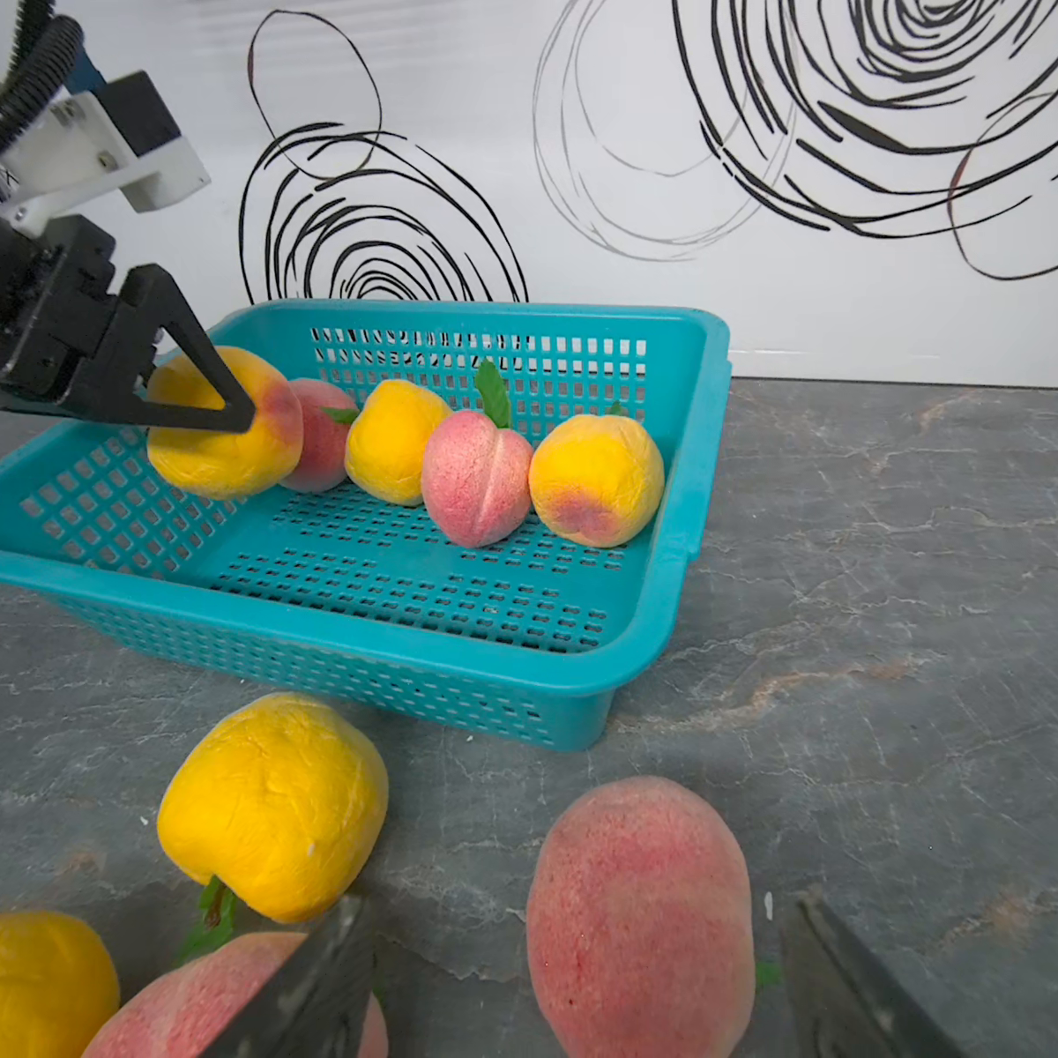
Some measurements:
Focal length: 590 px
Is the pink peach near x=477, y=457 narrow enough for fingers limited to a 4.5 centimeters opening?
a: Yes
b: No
b

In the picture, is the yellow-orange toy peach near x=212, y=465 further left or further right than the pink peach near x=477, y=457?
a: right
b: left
b

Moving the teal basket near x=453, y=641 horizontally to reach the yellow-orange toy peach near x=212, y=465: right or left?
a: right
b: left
b

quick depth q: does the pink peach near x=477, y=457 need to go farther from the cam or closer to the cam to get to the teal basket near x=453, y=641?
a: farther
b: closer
b

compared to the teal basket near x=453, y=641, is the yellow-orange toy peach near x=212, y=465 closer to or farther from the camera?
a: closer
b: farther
b

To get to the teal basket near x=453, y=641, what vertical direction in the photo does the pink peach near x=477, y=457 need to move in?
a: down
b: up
a

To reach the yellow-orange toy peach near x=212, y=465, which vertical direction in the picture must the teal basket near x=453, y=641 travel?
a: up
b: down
a

